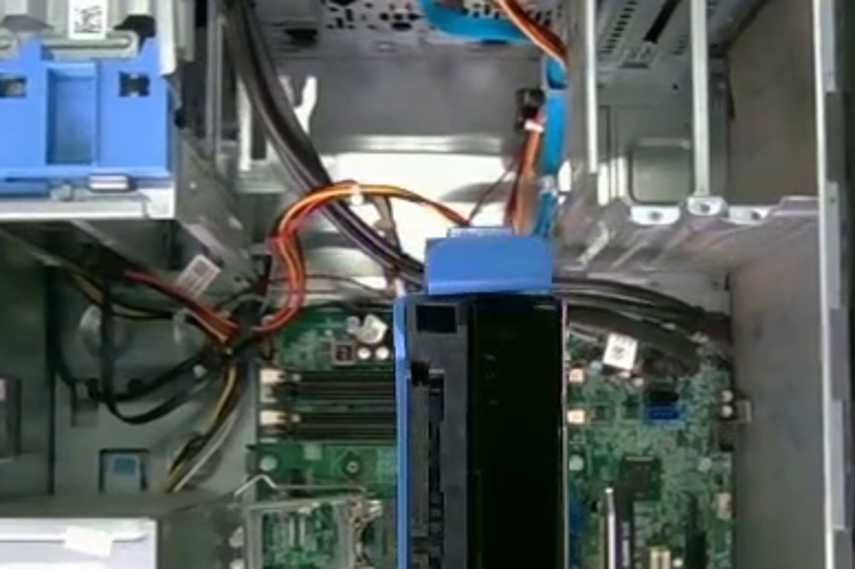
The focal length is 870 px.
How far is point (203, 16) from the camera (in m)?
0.346
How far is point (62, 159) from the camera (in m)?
0.299
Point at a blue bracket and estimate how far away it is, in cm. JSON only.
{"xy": [29, 121], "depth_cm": 29.4}
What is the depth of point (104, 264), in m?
0.405
